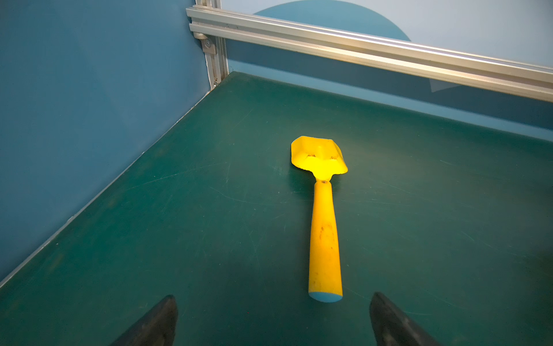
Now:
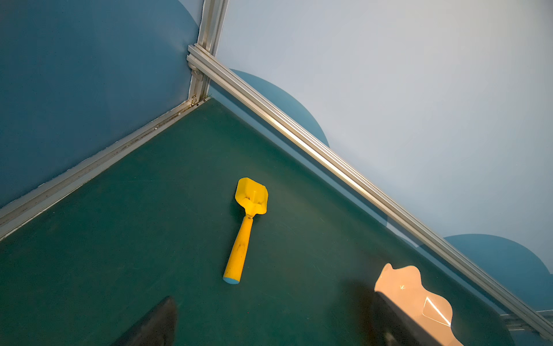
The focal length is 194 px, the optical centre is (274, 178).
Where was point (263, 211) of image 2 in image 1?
[343, 169]
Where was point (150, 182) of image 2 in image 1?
[174, 176]
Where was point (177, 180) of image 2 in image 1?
[208, 165]
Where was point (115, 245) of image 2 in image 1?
[134, 272]
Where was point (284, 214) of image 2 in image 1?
[378, 170]
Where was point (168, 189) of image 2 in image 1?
[198, 179]
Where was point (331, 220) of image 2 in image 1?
[462, 159]
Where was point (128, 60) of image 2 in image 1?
[112, 35]
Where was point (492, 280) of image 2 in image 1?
out of view
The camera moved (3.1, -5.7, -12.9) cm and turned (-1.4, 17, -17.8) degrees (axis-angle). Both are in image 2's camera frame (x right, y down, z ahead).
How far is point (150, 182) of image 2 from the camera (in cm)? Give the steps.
Match in image 1: (174, 176)
Lens distortion: small
Corrected for the turn = (174, 176) rotated by (1.4, -17, 17.8) degrees = (94, 122)
Parallax in y = 122 - 182 = -60 px
Pixels from centre = 122 - 178 = -56 px
Depth = (focal length × move down - pixels from centre × move ahead) / parallax = (194 × (-5.7) - (-56) × (-12.9)) / (-60) = (-1105.8 - 722.4) / (-60) = -1828.2 / (-60) = 30.5 cm
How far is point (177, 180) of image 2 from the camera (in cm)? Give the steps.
Match in image 1: (208, 165)
Lens distortion: small
Corrected for the turn = (208, 165) rotated by (1.4, -17, 17.8) degrees = (145, 125)
Parallax in y = 125 - 180 = -55 px
Pixels from centre = 125 - 178 = -53 px
Depth = (focal length × move down - pixels from centre × move ahead) / parallax = (194 × (-5.7) - (-53) × (-12.9)) / (-55) = (-1105.8 - 683.7) / (-55) = -1789.5 / (-55) = 32.5 cm
